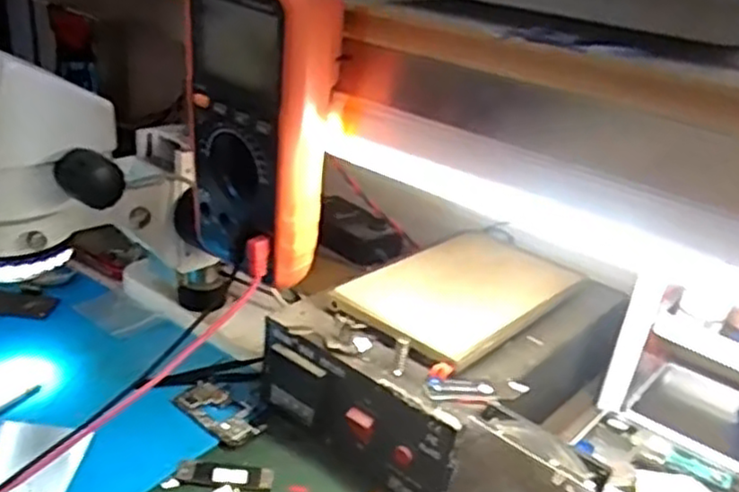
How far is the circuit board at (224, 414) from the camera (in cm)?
54.2
